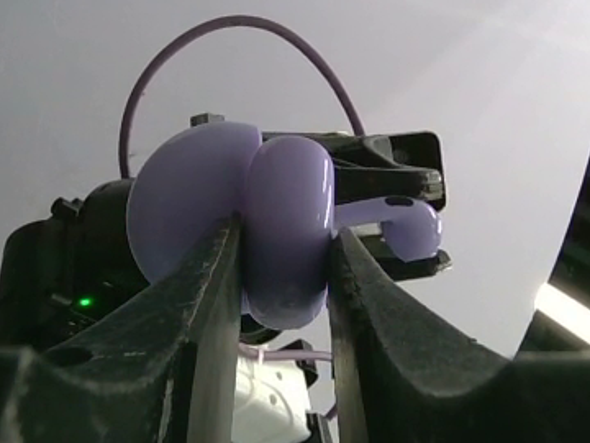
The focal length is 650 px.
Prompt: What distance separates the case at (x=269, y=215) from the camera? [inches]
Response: 5.2 inches.

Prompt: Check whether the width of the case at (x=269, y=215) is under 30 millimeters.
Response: Yep.

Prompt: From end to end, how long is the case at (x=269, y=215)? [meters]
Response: 0.042 meters.

